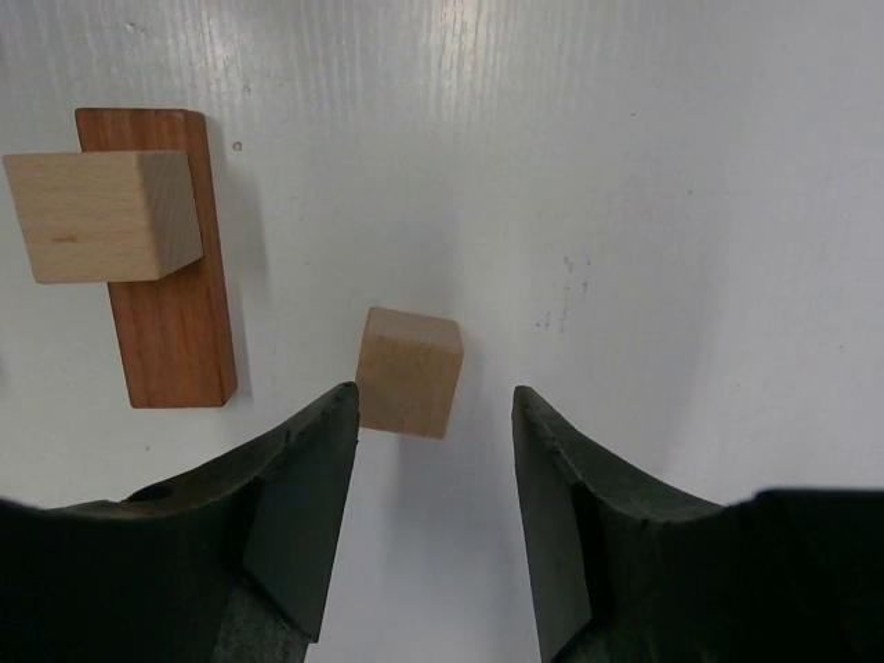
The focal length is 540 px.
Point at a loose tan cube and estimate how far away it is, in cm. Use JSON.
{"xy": [409, 373], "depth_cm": 15.7}
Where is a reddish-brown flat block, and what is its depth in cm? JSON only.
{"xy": [166, 299], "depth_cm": 16.1}
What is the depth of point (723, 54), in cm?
16.4
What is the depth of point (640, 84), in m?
0.17
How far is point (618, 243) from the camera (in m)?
0.18
